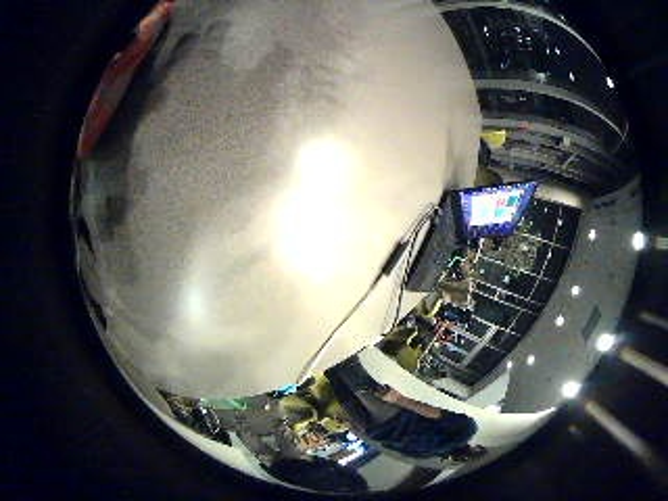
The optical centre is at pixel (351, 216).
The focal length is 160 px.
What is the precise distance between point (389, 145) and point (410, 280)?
267 mm

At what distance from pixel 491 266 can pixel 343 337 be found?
5.99m

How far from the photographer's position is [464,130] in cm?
40.2

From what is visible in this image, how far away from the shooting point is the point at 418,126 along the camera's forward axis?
21.4cm

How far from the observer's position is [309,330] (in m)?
0.16

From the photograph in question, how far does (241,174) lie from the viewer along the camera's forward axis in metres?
0.09

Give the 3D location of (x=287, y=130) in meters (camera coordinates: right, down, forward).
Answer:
(-0.048, -0.056, 0.100)

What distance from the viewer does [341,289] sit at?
181 mm

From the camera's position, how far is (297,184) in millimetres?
117

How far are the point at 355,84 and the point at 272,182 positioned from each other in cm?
11.9

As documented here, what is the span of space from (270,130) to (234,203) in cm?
5.5

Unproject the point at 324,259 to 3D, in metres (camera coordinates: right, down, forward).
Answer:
(-0.030, 0.051, 0.152)

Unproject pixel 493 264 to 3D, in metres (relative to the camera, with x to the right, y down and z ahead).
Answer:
(4.513, 1.787, 3.845)

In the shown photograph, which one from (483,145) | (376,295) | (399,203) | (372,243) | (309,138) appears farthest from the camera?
(483,145)

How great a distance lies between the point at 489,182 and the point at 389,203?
1045mm

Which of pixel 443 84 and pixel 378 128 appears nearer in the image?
pixel 378 128

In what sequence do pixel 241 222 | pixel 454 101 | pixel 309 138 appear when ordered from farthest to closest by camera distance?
pixel 454 101 > pixel 309 138 > pixel 241 222

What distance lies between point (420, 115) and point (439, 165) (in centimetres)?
12.8

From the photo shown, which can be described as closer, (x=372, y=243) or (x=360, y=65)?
(x=360, y=65)

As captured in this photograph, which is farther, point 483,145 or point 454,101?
point 483,145

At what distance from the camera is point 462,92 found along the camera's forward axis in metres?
0.35

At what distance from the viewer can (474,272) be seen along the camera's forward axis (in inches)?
163.81

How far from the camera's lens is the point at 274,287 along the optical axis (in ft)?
0.39
